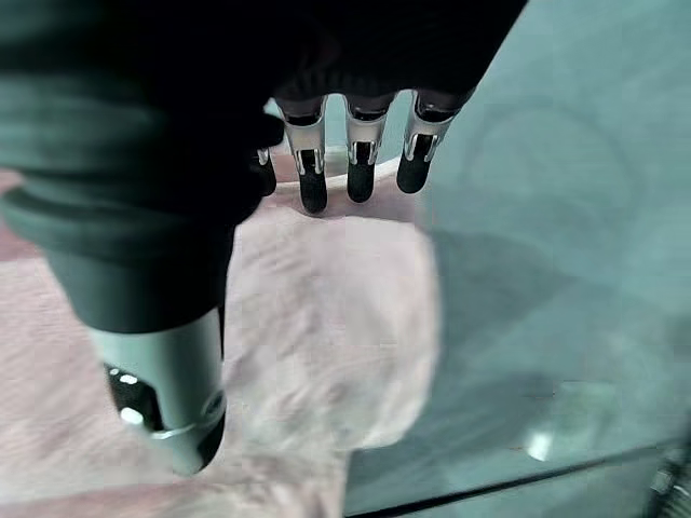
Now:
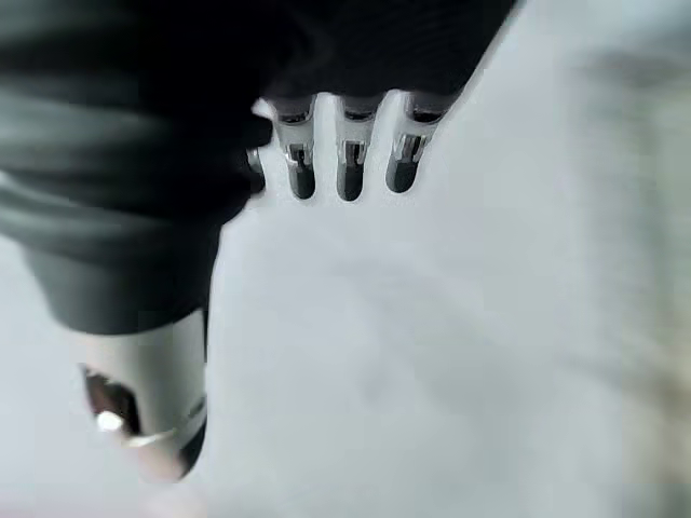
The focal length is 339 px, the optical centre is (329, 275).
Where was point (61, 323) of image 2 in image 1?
on the gripper
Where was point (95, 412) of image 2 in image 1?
on the gripper
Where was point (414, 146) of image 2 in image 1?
on the gripper
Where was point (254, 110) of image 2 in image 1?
on the gripper
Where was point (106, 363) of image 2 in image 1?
on the gripper
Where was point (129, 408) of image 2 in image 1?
on the gripper
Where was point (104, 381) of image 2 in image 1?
on the gripper
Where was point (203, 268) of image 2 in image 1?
on the gripper
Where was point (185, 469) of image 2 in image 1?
on the gripper
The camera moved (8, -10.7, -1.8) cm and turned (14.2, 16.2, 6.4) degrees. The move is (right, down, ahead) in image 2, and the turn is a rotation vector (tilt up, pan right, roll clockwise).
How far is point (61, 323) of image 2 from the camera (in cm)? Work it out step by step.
Same point in image 1: it moves with the camera, so can't triangulate
Estimated depth ≈ 6.0 cm
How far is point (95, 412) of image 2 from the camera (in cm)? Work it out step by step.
Same point in image 1: it moves with the camera, so can't triangulate
Estimated depth ≈ 7.1 cm
